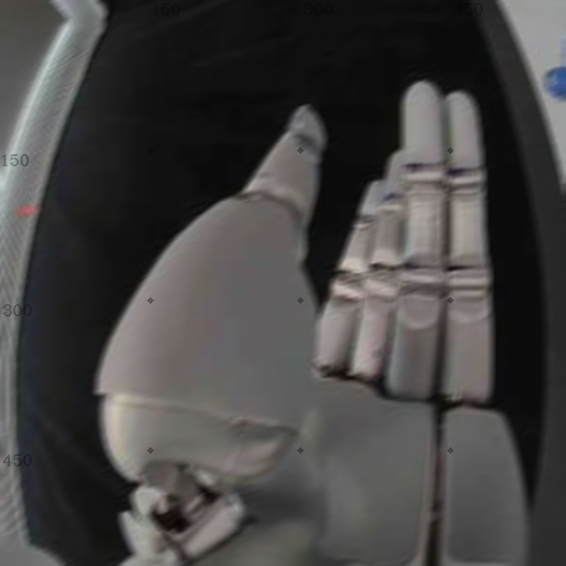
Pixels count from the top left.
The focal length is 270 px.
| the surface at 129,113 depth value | 80 cm |
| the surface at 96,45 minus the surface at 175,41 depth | 15 cm |
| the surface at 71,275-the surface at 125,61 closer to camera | the surface at 71,275 |
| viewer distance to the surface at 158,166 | 73 cm |
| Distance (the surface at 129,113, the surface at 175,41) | 31 cm |
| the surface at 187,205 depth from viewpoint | 68 cm |
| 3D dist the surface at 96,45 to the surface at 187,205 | 117 cm |
